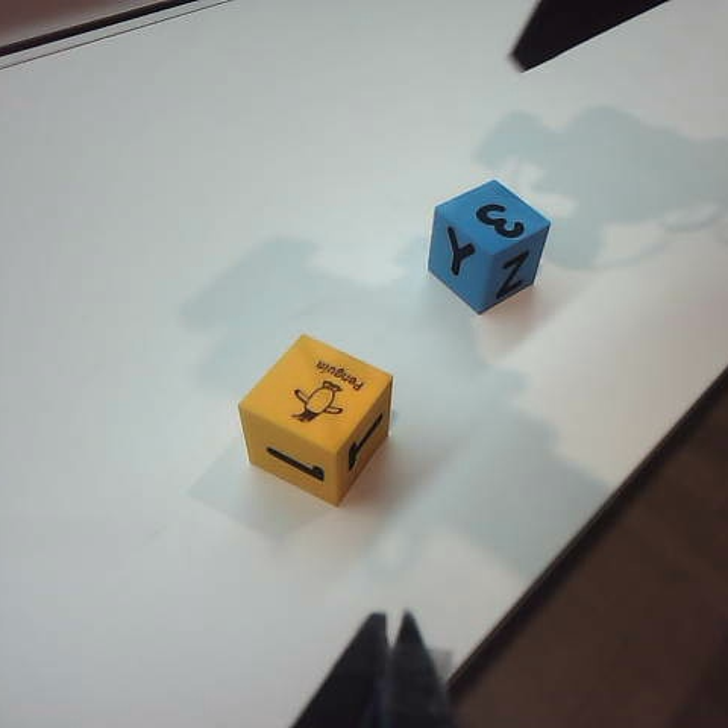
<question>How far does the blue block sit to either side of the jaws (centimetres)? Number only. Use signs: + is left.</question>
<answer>-2.3</answer>
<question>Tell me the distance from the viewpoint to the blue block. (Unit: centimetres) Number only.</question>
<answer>39.6</answer>
